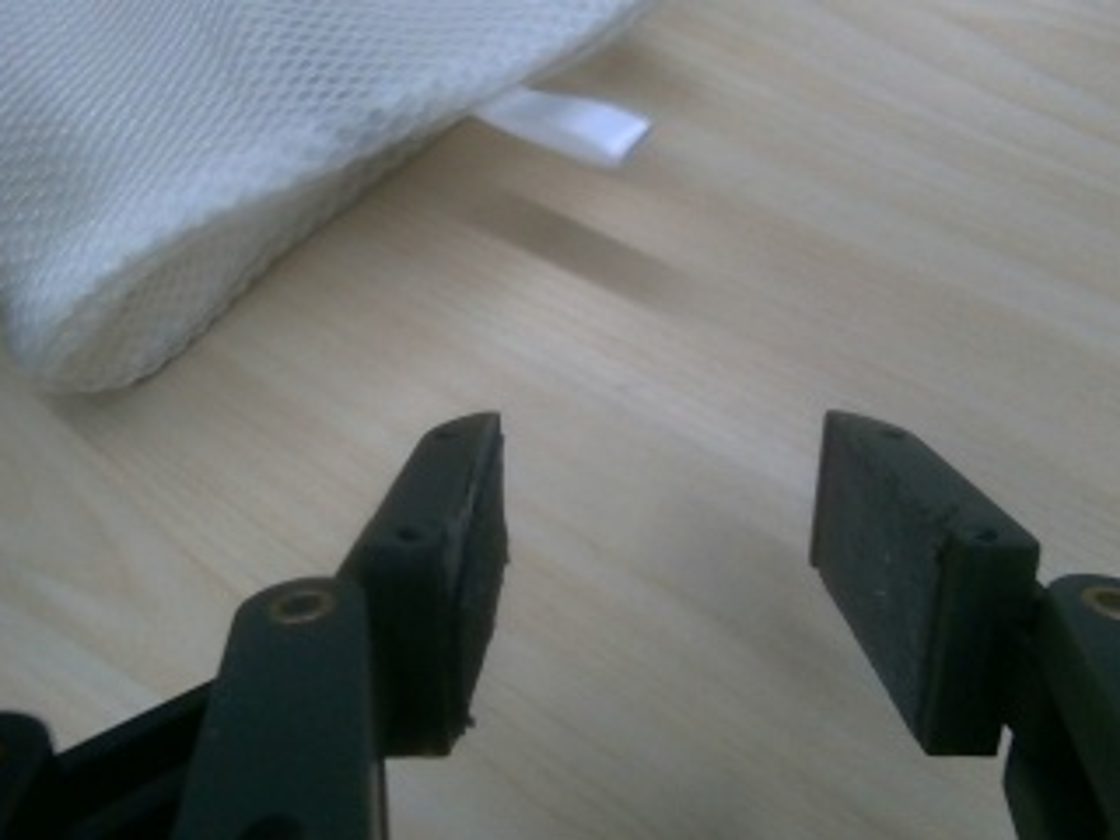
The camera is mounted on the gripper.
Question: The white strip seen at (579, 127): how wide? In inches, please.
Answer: About 0.5 inches

